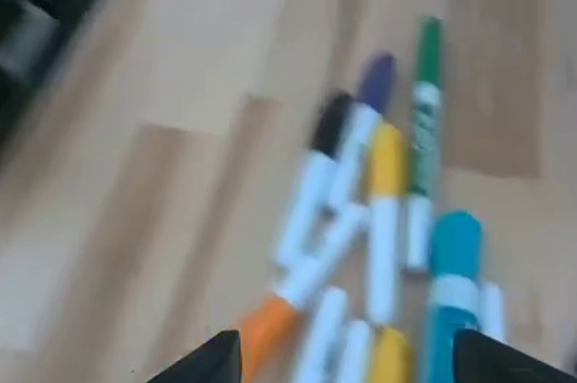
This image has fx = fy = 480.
If this image were projected onto a see-through screen, is the blue cap at pixel (458,229) on the right or left for viewers behind the screen?
Left
Which side should I shove the blue cap at pixel (458,229) from, right or left, so it slides out of the frame across the closer side edge?
Left
